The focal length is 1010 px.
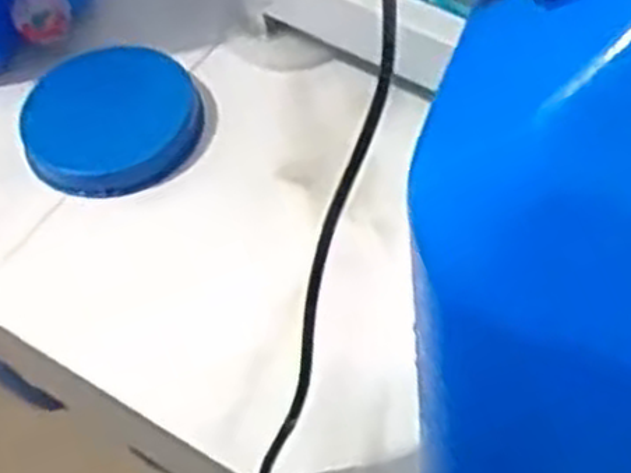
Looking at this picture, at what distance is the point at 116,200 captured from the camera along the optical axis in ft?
2.30

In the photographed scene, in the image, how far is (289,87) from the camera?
74.2cm

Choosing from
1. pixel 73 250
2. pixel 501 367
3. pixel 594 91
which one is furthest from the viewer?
pixel 73 250

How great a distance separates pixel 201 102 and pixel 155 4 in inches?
13.85

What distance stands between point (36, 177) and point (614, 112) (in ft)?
1.80

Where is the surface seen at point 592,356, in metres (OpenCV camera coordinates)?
(0.067, 0.029, 0.241)

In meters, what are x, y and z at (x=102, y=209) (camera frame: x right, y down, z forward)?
(-0.143, -0.018, 0.699)

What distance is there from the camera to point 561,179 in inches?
8.80

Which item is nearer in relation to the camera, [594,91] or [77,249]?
[594,91]

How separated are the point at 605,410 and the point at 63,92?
1.791 ft

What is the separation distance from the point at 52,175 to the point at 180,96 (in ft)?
0.34

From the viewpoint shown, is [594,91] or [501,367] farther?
[501,367]

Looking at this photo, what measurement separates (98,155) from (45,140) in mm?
39

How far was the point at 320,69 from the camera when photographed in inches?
29.17

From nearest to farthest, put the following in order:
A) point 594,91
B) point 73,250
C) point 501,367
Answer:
point 594,91 < point 501,367 < point 73,250

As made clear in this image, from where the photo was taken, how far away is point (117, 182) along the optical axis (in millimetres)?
695

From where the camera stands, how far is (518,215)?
0.757 ft

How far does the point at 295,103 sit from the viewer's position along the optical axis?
0.73 m

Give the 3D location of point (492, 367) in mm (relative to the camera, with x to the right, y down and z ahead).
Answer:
(47, 35, 270)

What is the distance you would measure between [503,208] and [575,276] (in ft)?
0.07

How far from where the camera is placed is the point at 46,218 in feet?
2.29

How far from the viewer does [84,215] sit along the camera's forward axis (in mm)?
699
